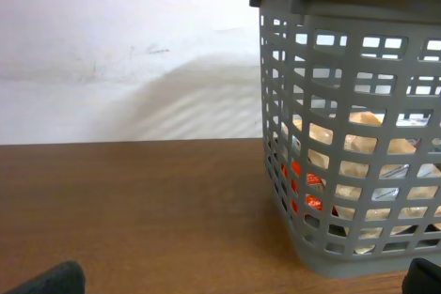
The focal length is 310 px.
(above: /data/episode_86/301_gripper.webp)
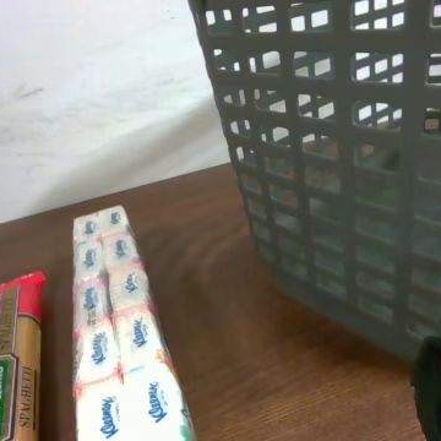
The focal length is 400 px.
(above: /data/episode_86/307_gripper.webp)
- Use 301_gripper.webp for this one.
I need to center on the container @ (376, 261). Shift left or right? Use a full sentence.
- Relative to the gripper, the container @ (376, 261) is on the right.
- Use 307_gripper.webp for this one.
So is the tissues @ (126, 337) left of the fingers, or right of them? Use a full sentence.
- To line up with the tissues @ (126, 337), the gripper must shift left.
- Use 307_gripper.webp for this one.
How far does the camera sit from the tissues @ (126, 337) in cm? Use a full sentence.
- The camera is separated from the tissues @ (126, 337) by 25.1cm.
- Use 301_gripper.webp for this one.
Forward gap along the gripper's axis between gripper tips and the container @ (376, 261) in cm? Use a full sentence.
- In the gripper's forward direction, the gap from the tips to the container @ (376, 261) measures 18.2cm.
